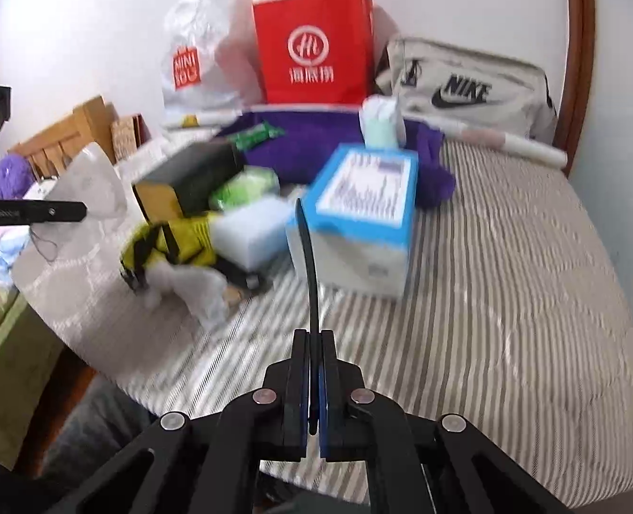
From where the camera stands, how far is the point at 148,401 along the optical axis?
175 millimetres

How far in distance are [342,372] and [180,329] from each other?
18.0 cm

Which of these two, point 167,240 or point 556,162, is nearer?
point 167,240

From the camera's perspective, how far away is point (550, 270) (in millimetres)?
240

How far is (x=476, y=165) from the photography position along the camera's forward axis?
1.321 ft

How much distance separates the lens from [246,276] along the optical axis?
9.66 inches

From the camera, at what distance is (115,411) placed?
268 mm

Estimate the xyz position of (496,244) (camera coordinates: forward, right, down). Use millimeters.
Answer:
(271, 192, -14)

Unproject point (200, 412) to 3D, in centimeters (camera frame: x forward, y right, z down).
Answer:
(17.1, -8.0, 10.7)

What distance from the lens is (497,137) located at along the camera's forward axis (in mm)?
419

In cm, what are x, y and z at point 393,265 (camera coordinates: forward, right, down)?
(19.9, 5.4, 0.6)

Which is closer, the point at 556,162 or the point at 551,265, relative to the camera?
the point at 551,265

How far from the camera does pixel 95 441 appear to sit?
227mm

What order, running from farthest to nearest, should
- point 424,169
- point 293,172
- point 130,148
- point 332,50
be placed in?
1. point 130,148
2. point 332,50
3. point 293,172
4. point 424,169

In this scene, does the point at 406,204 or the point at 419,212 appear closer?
the point at 406,204

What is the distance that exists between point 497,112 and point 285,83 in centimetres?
43.4

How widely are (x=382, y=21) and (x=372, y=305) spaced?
2.073 feet

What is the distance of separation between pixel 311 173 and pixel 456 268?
0.200 m

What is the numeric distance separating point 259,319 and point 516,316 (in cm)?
21.8

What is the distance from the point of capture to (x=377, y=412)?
0.069m

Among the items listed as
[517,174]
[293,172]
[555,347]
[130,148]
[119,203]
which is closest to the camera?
[555,347]

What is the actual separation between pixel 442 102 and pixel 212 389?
0.553 meters

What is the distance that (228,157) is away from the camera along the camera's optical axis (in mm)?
339
